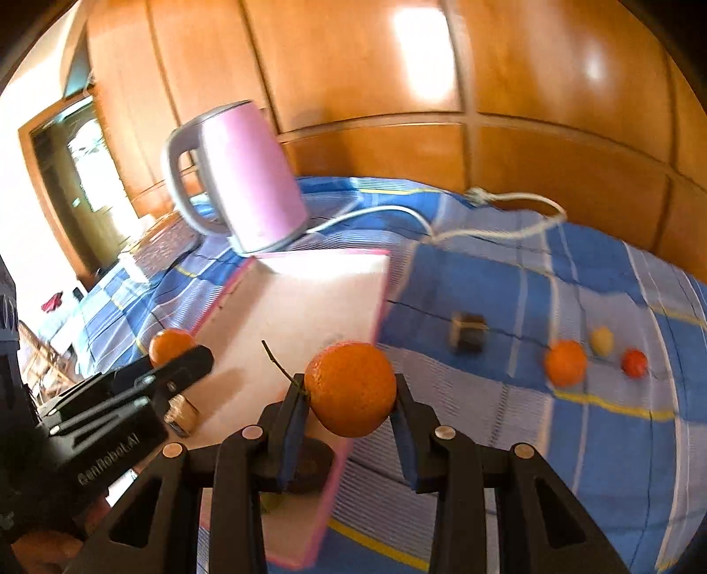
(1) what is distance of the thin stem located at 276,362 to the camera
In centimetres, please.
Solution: 23.2 cm
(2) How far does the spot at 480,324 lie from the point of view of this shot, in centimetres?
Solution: 19.8 cm
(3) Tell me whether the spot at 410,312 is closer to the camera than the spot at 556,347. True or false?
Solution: false
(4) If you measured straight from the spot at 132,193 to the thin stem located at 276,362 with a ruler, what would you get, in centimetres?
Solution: 146.1 cm
